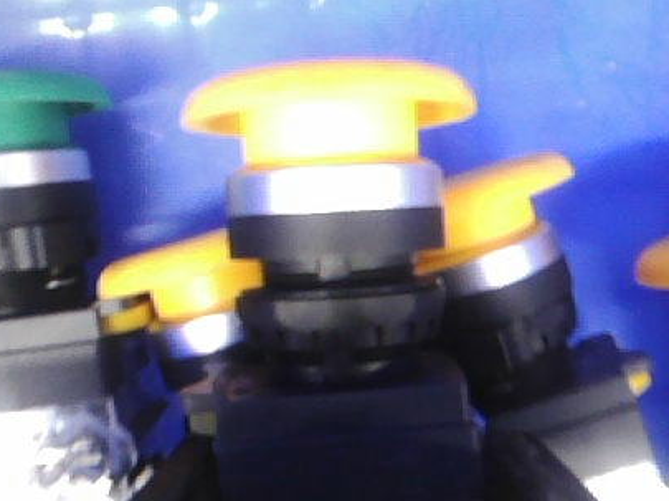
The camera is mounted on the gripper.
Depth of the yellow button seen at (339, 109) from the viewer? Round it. 4 in
